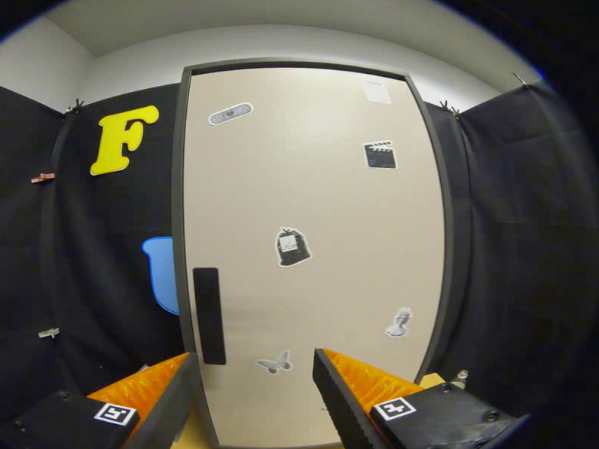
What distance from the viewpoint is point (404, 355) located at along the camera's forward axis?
299mm

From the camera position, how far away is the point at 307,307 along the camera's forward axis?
11.42 inches

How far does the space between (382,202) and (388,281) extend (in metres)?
0.12

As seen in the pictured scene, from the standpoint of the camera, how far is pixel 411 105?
1.058 ft

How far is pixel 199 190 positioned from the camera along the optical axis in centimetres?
28.3

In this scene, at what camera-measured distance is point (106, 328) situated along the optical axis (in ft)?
2.15

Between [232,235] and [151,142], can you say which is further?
[151,142]

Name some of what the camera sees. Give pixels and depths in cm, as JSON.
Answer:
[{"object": "shoe cabinet", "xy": [309, 195], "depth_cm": 29.8}, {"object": "dark vertical handle", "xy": [209, 316], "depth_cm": 27.5}]

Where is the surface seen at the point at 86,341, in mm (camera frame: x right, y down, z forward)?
(-839, 526, 598)

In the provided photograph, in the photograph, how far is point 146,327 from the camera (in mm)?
697

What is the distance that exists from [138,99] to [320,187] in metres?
0.94

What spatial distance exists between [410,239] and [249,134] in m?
0.26

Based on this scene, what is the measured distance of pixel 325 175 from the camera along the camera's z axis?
0.30 meters

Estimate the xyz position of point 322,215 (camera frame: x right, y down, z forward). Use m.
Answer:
(0.029, -0.013, 0.298)

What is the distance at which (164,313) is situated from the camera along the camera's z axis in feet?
2.36

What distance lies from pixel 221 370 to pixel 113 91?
126.6cm

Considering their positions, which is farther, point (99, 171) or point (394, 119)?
point (99, 171)
